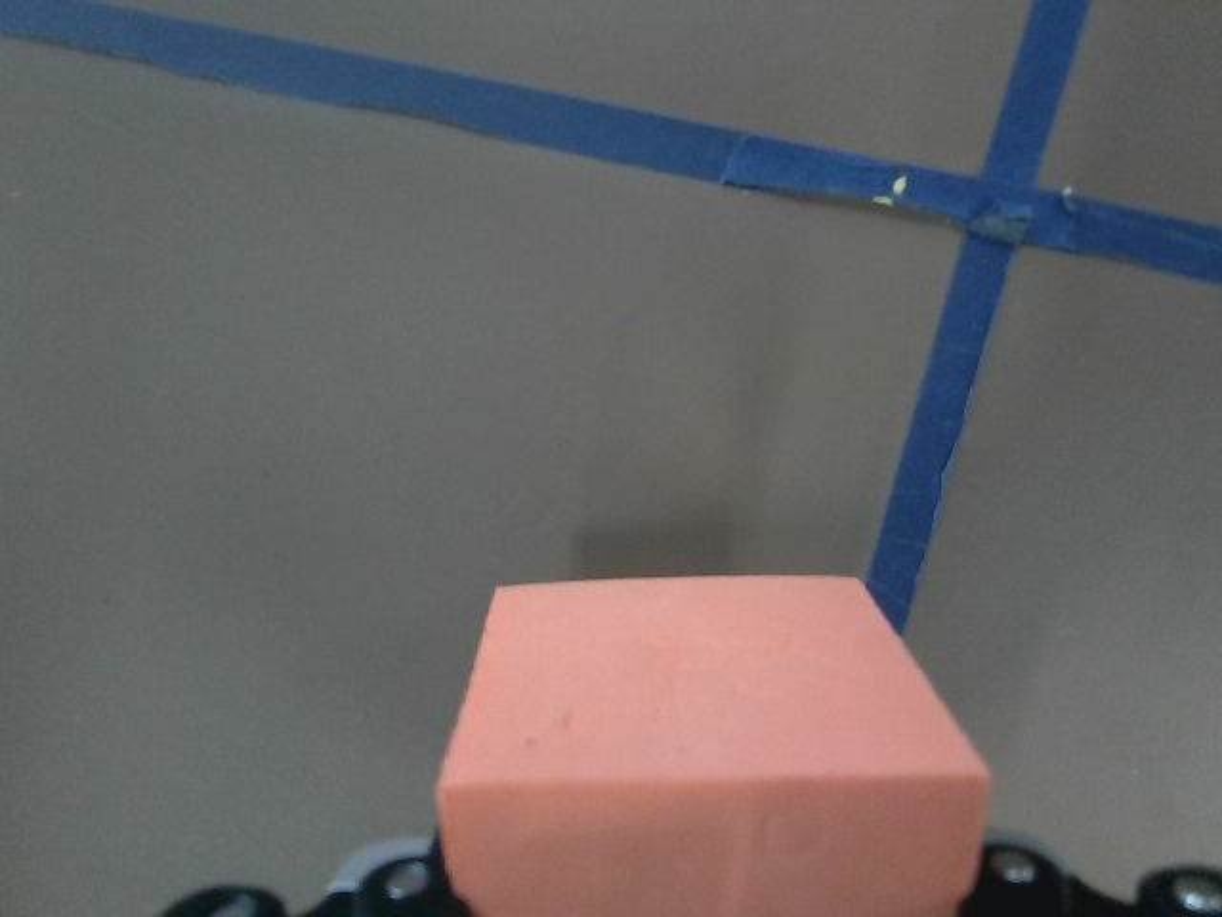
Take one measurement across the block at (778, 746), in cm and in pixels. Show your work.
True size ~ 6.3 cm
Opposite edges: (449, 746), (970, 746)
Size in pixels = 970 - 449 = 521 px
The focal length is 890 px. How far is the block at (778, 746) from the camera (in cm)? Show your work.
Depth = focal length * true size / size in pixels = 890 * 6.3 / 521 = 10.8 cm
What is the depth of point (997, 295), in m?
0.164
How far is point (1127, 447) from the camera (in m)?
0.168
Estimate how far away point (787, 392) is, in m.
0.169
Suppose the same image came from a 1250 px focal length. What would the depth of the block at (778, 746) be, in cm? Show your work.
Depth = focal length * true size / size in pixels = 1250 * 6.3 / 521 = 15.1 cm
